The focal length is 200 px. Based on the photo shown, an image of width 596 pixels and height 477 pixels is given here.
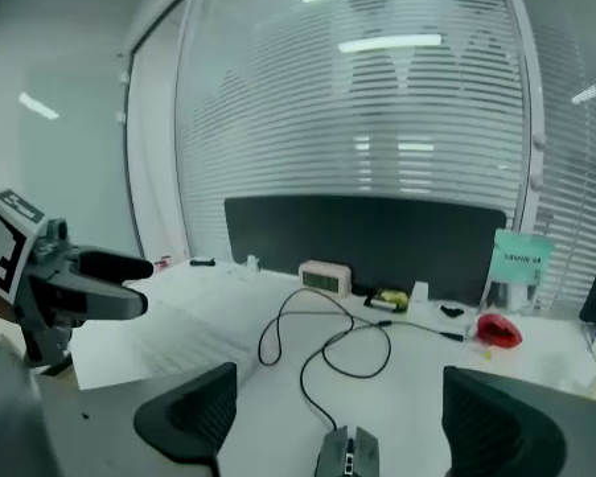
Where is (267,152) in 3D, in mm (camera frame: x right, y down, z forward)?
(-104, -283, 652)

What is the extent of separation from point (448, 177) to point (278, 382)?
559 millimetres

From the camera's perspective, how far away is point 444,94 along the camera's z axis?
0.354 m

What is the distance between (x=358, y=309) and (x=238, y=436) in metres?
0.346

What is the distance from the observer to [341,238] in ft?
1.684

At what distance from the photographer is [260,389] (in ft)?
0.853

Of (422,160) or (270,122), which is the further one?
(270,122)

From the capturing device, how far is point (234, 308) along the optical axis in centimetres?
49.0

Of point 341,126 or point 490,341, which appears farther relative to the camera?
point 341,126

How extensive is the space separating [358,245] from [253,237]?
0.364m

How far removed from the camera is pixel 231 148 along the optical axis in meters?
0.731

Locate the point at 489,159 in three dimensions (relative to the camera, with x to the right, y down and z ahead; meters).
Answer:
(0.431, -0.204, 0.329)

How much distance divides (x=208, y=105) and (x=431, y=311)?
107.6 centimetres

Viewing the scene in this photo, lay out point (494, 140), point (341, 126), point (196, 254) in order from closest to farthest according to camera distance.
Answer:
point (494, 140), point (341, 126), point (196, 254)

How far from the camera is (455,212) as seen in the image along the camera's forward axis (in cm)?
35.3

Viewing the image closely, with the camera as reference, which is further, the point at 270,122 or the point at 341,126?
the point at 270,122

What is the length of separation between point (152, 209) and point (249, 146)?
133.8 centimetres

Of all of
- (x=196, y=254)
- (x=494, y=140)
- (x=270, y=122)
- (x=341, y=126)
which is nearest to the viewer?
(x=494, y=140)

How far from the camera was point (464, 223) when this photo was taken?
345 millimetres

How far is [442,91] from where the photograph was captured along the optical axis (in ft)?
1.169

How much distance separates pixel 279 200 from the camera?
0.593 m

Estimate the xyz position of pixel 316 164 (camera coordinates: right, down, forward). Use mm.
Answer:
(49, -215, 570)

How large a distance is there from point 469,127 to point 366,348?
0.546 meters
